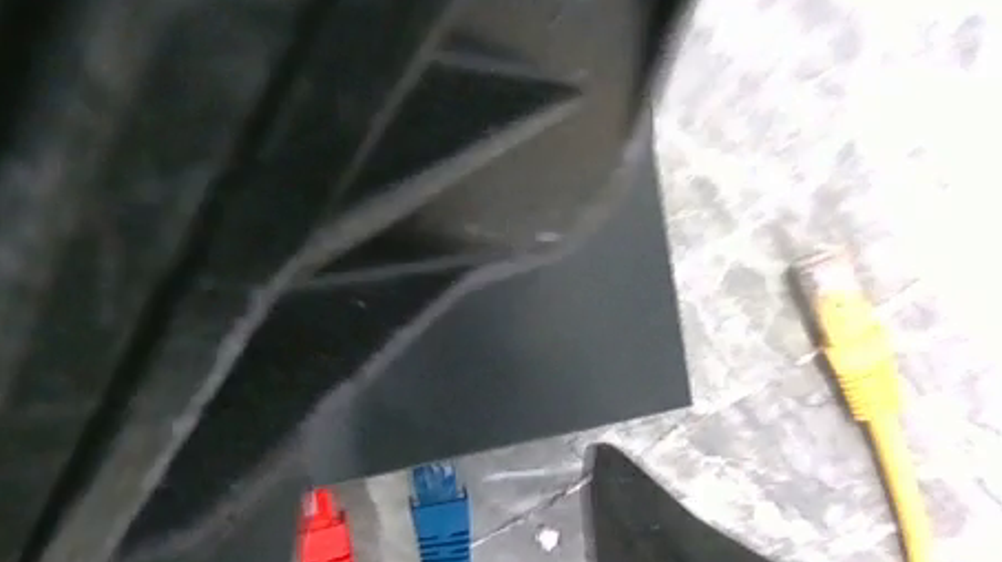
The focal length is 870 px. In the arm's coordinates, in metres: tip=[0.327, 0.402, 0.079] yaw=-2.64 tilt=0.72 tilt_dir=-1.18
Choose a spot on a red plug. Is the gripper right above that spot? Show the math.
Red plug: at (326, 538)
Where the gripper would land: (432, 418)
Gap right in the picture ~ -0.024 m
Gap up in the picture ~ -0.029 m
Picture right, in the arm's axes = (cos(yaw), sin(yaw)) = (cos(-2.64), sin(-2.64)) = (-0.877, -0.481)
Picture up, in the arm's axes = (-sin(yaw), cos(yaw)) = (0.481, -0.877)
Move = gap right * picture right + gap up * picture up = -0.024 * (-0.877, -0.481) + (-0.029) * (0.481, -0.877) = (0.007, 0.037) m
Target = tip + move = (0.327, 0.402) + (0.007, 0.037) = (0.334, 0.439) m
Length of the move = sqrt(0.007**2 + 0.037**2) = 0.038 m
Lined up (within 0.02 m)? 0.038 >= 0.02, so no
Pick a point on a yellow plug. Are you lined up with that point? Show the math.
Yellow plug: at (850, 332)
Where the gripper would land: (432, 418)
Gap right in the picture ~ 0.100 m
Gap up in the picture ~ 0.014 m
Picture right, in the arm's axes = (cos(yaw), sin(yaw)) = (cos(-2.64), sin(-2.64)) = (-0.877, -0.481)
Picture up, in the arm's axes = (-sin(yaw), cos(yaw)) = (0.481, -0.877)
Move = gap right * picture right + gap up * picture up = 0.100 * (-0.877, -0.481) + 0.014 * (0.481, -0.877) = (-0.081, -0.060) m
Target = tip + move = (0.327, 0.402) + (-0.081, -0.060) = (0.246, 0.342) m
Length of the move = sqrt((-0.081)**2 + (-0.060)**2) = 0.101 m
Lined up (within 0.02 m)? 0.101 >= 0.02, so no
